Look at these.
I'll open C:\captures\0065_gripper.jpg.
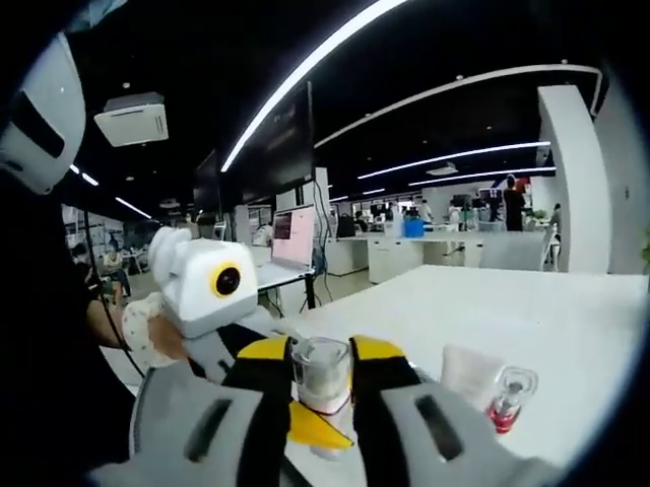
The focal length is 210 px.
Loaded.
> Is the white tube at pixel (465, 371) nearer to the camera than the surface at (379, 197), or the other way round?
white tube at pixel (465, 371)
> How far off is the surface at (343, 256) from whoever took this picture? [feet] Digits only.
12.9
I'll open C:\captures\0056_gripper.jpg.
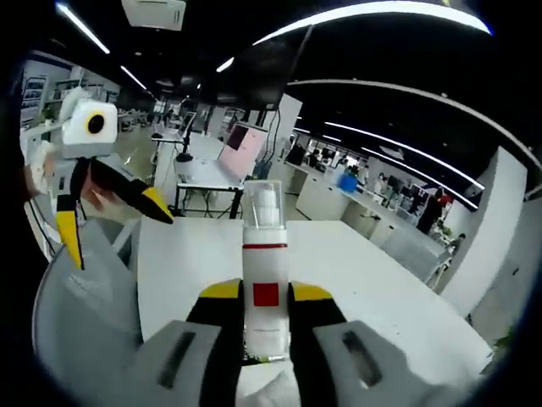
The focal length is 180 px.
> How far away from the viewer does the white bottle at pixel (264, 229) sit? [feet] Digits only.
0.4
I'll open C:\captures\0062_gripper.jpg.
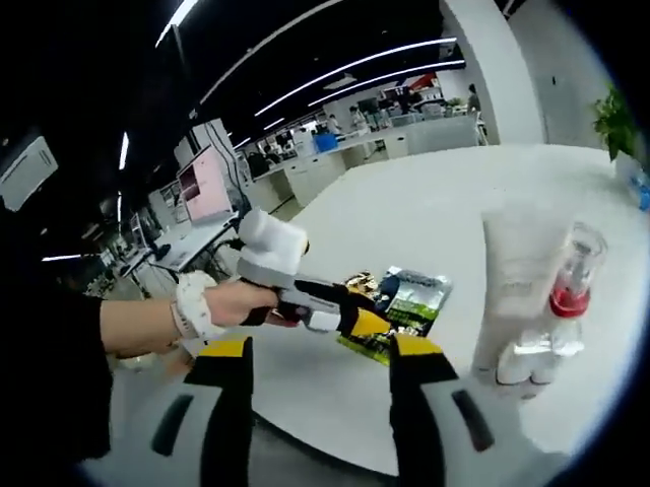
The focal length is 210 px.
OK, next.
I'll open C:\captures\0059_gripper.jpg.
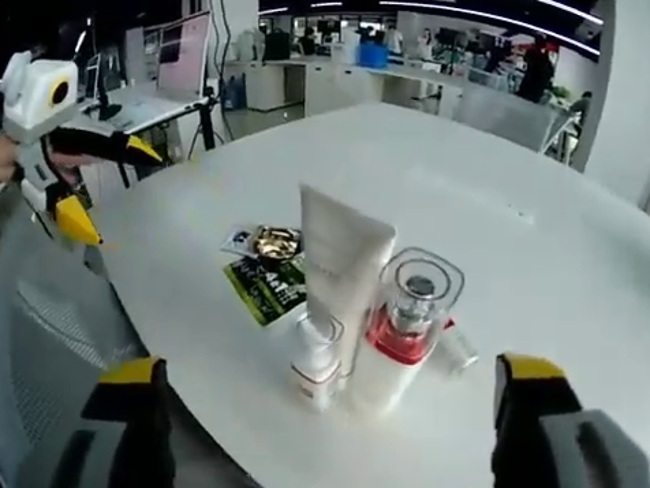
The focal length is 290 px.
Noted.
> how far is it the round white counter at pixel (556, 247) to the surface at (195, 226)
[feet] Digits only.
2.1
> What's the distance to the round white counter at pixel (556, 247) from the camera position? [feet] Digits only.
1.3
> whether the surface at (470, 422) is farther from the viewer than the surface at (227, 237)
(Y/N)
N.
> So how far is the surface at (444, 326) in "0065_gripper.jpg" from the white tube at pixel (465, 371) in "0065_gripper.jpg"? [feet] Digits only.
1.4
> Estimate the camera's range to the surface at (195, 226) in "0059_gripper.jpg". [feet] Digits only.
1.4
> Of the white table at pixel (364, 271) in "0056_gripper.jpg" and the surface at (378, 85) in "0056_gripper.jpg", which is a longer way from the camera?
surface at (378, 85) in "0056_gripper.jpg"
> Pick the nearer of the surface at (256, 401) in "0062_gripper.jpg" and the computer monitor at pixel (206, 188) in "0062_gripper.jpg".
surface at (256, 401) in "0062_gripper.jpg"
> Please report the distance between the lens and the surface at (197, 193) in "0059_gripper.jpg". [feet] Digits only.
1.7
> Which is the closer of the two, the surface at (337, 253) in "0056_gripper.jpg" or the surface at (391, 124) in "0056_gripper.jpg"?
surface at (337, 253) in "0056_gripper.jpg"
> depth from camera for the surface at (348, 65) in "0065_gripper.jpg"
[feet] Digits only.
5.7
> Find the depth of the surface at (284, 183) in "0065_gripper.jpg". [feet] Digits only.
2.3
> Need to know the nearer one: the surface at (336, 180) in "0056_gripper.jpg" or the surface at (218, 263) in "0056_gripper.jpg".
surface at (218, 263) in "0056_gripper.jpg"
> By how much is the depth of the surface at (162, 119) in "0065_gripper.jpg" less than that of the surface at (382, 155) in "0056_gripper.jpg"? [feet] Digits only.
9.5
